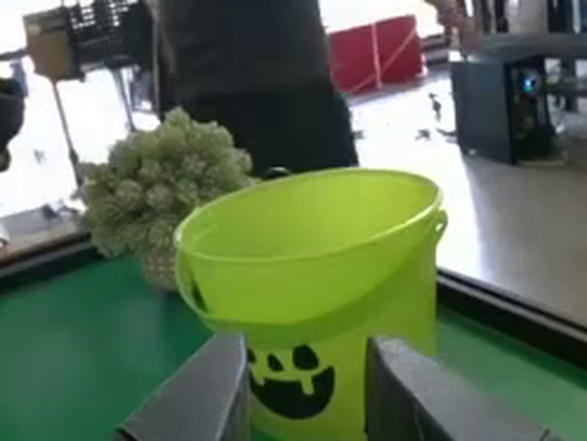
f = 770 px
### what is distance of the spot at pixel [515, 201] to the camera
3.008 metres

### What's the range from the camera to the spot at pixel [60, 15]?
3.235 metres

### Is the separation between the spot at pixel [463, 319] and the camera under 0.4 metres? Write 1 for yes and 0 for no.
0

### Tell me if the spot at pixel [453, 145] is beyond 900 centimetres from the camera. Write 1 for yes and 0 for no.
0

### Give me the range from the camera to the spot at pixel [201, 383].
0.087 metres

